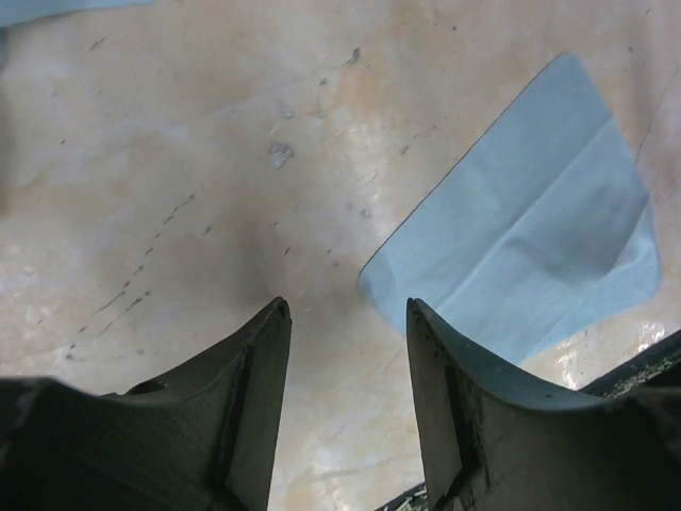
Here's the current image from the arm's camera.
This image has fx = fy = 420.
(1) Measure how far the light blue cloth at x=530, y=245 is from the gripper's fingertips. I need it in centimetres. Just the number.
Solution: 9.4
